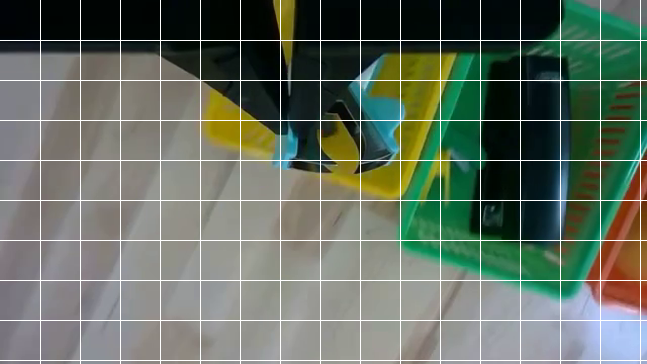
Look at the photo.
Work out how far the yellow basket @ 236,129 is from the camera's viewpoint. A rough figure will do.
20 cm
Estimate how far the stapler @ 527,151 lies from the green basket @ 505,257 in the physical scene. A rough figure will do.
7 cm
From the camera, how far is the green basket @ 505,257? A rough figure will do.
22 cm
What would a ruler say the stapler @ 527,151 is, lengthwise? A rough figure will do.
12 cm
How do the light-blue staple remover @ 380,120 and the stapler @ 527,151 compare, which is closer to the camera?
the light-blue staple remover
